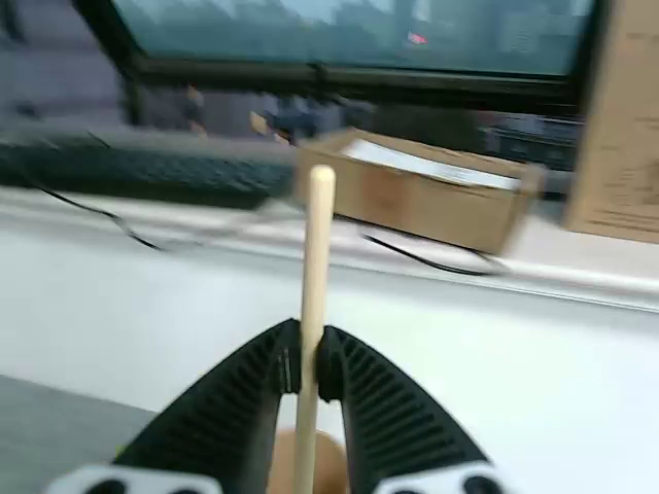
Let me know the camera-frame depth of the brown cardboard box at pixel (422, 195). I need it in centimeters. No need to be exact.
approx. 35 centimeters
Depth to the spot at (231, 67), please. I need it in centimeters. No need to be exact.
approx. 82 centimeters
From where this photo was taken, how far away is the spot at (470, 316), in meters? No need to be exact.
approx. 0.40 meters
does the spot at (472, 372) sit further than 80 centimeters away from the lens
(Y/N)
N
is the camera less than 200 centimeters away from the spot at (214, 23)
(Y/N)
Y
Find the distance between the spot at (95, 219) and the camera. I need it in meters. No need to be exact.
approx. 0.42 meters
